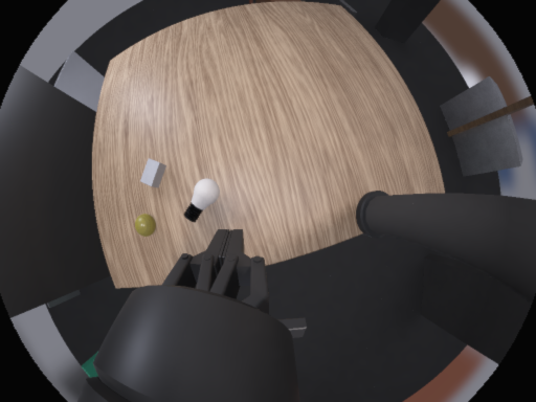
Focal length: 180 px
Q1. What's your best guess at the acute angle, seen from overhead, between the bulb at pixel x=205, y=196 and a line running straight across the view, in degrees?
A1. 55 degrees

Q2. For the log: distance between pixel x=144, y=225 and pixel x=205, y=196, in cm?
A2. 13 centimetres

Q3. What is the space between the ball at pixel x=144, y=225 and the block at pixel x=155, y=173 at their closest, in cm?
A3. 5 centimetres

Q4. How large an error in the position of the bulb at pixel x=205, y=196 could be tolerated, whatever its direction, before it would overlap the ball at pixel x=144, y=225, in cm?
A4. 7 centimetres

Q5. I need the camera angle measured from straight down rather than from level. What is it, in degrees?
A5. 2 degrees

